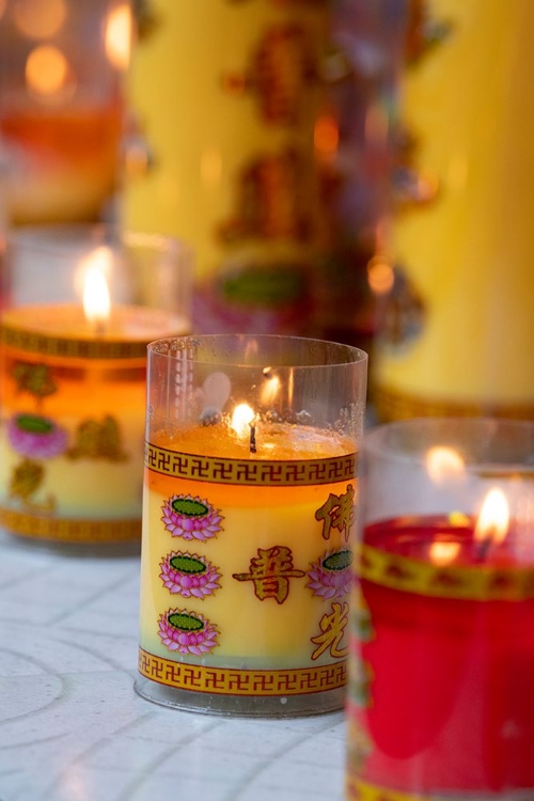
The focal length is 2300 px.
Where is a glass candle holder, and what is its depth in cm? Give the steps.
Pixel: (248, 523)
Endpoints: (238, 712), (257, 338)
Size in pixels = √((257 - 238)² + (712 - 338)²) = 374 px
Physical size ≈ 9.6 cm
Distance = focal length × physical size / size in pixels = 2300 × 9.6 / 374 = 59.0 cm
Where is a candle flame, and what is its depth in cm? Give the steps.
Pixel: (96, 292)
Endpoints: (96, 251), (98, 328)
Size in pixels = √((98 - 96)² + (328 - 251)²) = 77 px
Physical size ≈ 2.5 cm
Distance = focal length × physical size / size in pixels = 2300 × 2.5 / 77 = 74.7 cm
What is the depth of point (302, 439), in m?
0.602
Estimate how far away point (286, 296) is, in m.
0.939
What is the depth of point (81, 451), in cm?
71.8
